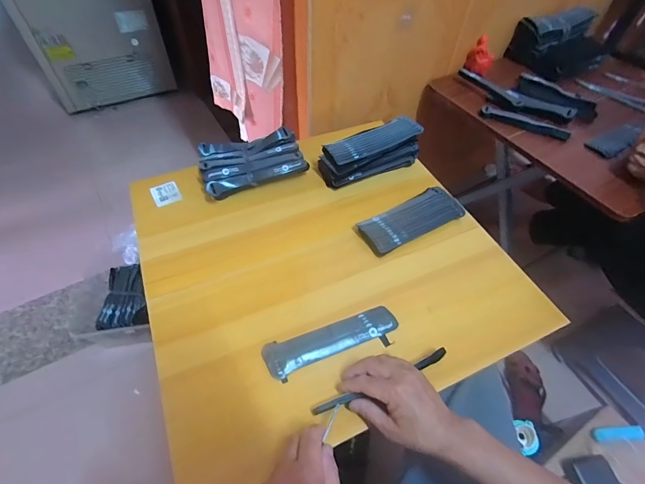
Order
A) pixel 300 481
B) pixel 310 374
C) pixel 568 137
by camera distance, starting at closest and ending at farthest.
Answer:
pixel 300 481
pixel 310 374
pixel 568 137

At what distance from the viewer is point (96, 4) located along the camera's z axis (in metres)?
1.39

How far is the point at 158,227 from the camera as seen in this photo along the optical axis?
625mm

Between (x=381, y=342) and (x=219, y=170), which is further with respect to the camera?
(x=219, y=170)

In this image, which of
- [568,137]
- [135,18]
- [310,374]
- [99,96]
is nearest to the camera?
[310,374]

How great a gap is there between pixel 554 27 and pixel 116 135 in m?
1.89

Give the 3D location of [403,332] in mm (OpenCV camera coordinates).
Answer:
(181, 203, 759)

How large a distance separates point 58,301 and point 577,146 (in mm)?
1484

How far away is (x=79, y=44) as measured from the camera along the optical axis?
1448 millimetres

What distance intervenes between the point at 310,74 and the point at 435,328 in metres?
0.61

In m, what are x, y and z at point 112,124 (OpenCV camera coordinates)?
(-1.070, -0.598, 1.738)

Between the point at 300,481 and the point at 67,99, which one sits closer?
the point at 300,481

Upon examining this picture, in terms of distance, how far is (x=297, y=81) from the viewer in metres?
0.78

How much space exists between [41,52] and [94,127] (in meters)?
0.38

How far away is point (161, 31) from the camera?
1.54m

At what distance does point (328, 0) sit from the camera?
0.64 metres

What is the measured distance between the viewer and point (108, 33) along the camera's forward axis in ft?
4.83

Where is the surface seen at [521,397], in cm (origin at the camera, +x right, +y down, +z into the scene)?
(53.0, 41.4, 90.4)

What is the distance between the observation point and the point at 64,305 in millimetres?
1065

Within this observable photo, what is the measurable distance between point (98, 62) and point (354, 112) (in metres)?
1.36

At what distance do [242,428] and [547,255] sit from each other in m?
0.95

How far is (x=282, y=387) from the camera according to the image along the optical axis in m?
0.46

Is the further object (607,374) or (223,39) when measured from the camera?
(607,374)
